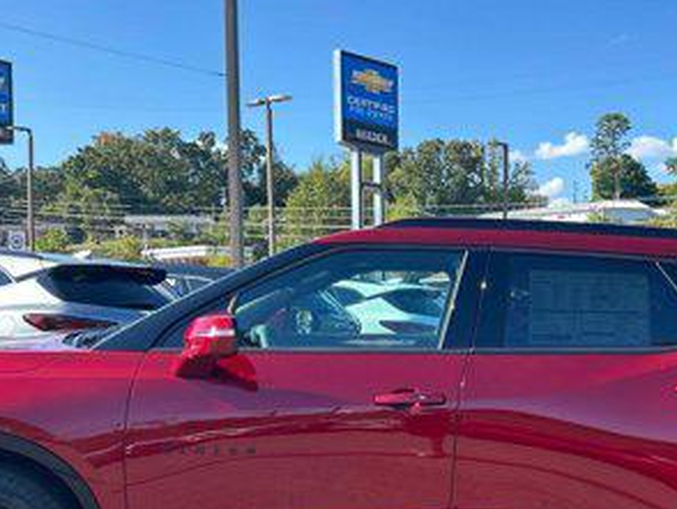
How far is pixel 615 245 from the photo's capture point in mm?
3600

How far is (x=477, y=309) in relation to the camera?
3.52 meters

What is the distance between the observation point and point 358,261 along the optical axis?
12.2ft

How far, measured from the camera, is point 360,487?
11.0ft

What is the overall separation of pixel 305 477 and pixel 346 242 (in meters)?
0.89

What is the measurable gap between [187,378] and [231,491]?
42 cm

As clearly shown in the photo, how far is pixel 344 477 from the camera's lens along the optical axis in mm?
3352

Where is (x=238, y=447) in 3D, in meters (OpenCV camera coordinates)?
(-0.34, 0.67, 3.41)

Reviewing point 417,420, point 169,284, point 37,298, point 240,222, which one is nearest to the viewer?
point 417,420

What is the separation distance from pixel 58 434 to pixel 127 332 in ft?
1.42

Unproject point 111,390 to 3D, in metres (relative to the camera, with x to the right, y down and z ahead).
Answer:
(-0.79, 0.48, 3.53)

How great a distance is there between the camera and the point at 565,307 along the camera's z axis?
351 cm

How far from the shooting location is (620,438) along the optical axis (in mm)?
3255

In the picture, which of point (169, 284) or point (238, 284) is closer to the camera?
point (238, 284)

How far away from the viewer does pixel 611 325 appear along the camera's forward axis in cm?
346

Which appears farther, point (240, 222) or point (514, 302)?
point (240, 222)

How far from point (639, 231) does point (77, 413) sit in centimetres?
217

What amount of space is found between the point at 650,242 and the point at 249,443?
1.64m

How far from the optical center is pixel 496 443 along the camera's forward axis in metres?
3.29

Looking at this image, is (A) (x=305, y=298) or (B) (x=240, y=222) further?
(B) (x=240, y=222)

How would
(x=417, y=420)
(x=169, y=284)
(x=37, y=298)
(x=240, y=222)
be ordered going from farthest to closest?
(x=240, y=222) → (x=169, y=284) → (x=37, y=298) → (x=417, y=420)

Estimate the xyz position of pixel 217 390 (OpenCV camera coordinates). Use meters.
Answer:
(-0.42, 0.48, 3.46)

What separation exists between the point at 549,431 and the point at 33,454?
1805 millimetres
